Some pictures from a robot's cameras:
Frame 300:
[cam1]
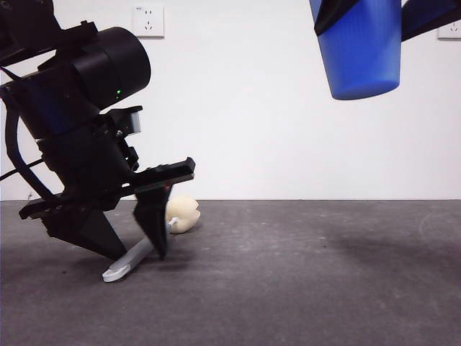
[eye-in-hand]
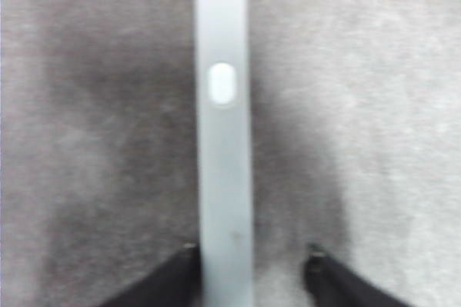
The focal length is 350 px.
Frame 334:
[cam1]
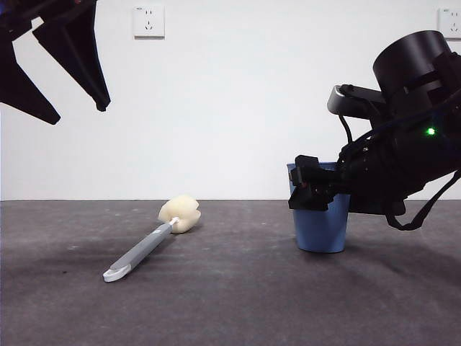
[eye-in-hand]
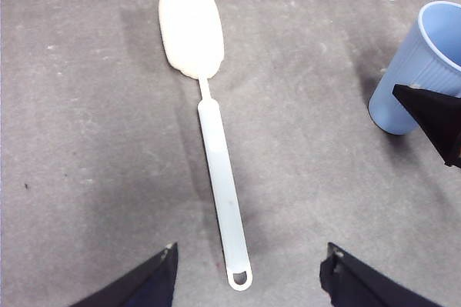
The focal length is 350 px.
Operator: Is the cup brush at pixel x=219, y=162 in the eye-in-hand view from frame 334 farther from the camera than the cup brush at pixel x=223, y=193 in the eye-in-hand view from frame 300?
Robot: yep
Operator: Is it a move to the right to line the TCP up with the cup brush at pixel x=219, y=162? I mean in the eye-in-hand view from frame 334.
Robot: nope
